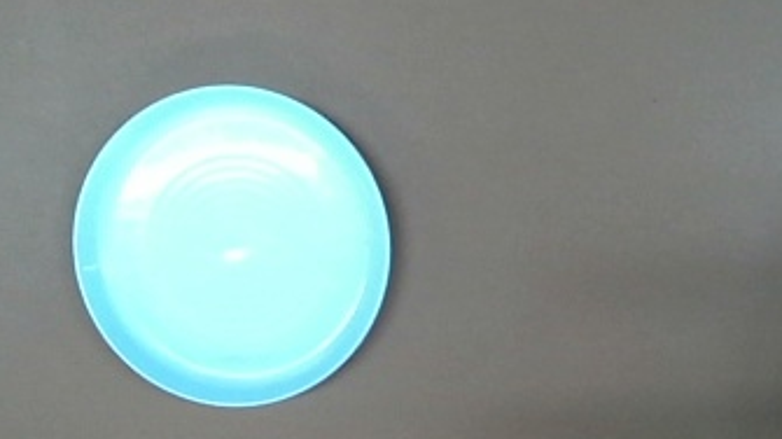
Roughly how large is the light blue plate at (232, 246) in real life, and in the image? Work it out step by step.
Actual size ≈ 18.6 cm
Edges: (232, 87), (232, 407)
Apparent size = 407 - 87 = 320 px
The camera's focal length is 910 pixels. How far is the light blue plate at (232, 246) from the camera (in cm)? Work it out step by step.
Depth = focal length · actual size / apparent size = 910 · 18.6 / 320 = 52.9 cm
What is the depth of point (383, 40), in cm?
51.8
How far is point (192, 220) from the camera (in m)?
0.533
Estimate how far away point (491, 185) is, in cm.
52.9
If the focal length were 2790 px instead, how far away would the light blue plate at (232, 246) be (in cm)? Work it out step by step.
Depth = focal length · actual size / apparent size = 2790 · 18.6 / 320 = 162.2 cm
